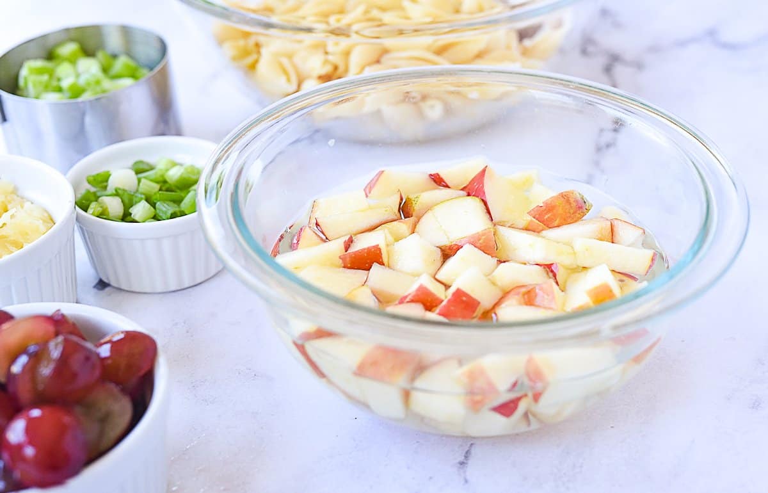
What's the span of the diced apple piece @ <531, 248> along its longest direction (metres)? around 0.035 m
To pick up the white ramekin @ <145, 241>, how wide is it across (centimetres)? around 7.4 cm
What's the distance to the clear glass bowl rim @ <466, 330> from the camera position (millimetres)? around 442 mm
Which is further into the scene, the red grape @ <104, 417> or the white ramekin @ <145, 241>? the white ramekin
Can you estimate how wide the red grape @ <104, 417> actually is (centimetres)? around 2.0 cm
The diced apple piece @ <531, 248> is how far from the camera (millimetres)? around 532 mm
